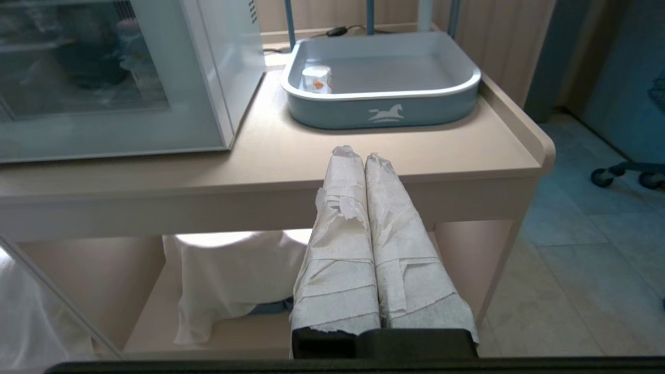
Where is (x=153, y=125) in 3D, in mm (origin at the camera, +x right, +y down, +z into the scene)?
(-258, -91, 485)

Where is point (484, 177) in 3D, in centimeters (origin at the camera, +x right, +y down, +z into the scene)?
(20.4, -1.6, 46.2)

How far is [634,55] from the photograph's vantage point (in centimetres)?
175.7

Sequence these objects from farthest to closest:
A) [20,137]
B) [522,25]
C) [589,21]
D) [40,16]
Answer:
[589,21], [522,25], [20,137], [40,16]

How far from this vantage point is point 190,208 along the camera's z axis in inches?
19.56

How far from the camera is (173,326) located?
84.1cm

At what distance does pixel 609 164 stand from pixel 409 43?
62.68 inches

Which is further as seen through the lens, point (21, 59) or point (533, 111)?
point (533, 111)

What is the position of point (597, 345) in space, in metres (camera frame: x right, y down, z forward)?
(0.878, 0.519, 1.134)

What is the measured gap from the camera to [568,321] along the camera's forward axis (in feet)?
3.915

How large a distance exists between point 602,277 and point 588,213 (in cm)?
34.0

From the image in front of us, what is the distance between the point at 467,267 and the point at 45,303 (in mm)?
956

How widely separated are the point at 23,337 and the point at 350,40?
103.3 centimetres

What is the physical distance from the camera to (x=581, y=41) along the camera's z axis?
203.6cm

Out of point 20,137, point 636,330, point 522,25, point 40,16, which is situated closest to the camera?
point 40,16

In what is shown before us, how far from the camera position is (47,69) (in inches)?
17.32

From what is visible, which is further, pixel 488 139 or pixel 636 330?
pixel 636 330

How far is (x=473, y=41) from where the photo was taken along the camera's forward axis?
1.000 metres

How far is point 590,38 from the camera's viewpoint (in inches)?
79.72

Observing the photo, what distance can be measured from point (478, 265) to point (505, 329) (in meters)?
0.664

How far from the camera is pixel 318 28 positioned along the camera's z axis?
0.968 meters

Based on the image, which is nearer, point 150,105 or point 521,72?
point 150,105

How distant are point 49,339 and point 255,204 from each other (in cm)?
70.8
